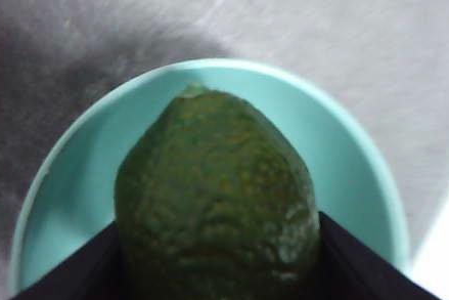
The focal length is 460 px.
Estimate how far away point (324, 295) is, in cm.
9.9
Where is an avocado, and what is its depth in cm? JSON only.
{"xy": [215, 211], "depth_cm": 8.4}
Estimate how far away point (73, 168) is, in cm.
14.8
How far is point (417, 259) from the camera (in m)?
0.224
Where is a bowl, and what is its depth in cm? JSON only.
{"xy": [68, 206], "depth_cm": 14.9}
